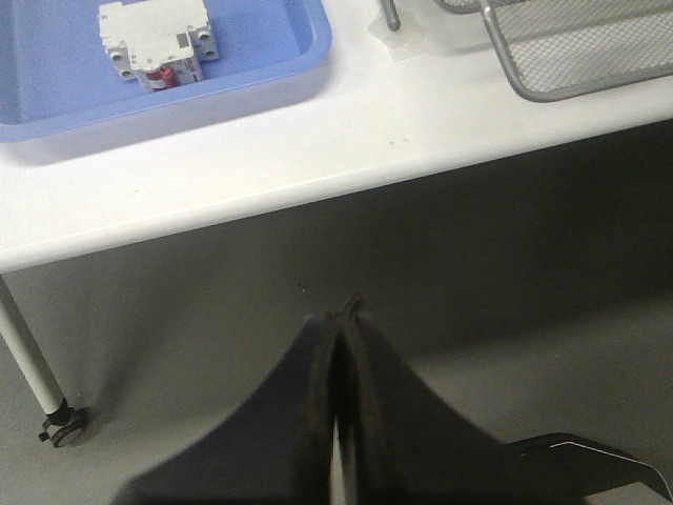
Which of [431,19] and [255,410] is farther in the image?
[431,19]

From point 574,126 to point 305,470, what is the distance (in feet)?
1.22

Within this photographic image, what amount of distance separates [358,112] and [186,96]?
0.410 ft

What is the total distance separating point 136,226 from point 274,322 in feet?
2.25

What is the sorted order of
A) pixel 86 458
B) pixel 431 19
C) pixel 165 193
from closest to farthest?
pixel 165 193, pixel 431 19, pixel 86 458

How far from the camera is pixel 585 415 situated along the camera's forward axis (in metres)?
0.94

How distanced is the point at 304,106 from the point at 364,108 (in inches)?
1.80

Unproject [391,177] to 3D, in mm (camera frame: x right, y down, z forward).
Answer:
(40, -38, 377)

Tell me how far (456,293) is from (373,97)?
69.9 centimetres

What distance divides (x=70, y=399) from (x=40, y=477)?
0.14m

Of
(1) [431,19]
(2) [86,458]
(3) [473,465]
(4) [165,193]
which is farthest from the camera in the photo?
(2) [86,458]

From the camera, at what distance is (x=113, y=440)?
93.9 centimetres

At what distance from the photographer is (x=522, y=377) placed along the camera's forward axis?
0.97 metres

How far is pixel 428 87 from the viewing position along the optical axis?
0.41 m

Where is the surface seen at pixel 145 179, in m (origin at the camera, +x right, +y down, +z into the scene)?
(-0.138, -0.036, 0.373)

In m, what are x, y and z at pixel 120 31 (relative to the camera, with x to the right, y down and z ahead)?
(-0.155, -0.142, 0.372)

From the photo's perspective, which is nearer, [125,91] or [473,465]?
[473,465]

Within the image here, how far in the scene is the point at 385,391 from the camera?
8.2cm

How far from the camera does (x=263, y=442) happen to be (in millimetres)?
69

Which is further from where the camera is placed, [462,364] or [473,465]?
[462,364]

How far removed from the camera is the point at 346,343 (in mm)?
103

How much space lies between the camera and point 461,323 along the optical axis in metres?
1.01

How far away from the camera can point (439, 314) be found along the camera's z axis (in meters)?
1.02
